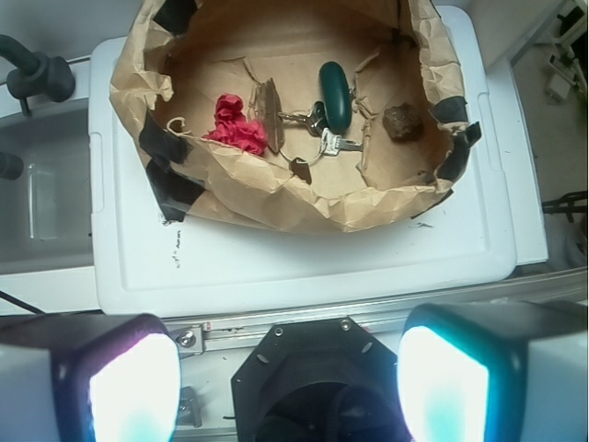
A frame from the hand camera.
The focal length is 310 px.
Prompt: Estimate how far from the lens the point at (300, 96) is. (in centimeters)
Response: 30.2 centimetres

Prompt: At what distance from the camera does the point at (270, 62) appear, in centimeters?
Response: 30.6 centimetres

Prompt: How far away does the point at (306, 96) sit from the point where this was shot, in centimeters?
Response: 30.3 centimetres

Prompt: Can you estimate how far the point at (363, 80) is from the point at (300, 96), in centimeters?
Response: 6.6 centimetres

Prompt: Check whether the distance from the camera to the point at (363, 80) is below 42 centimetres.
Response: yes

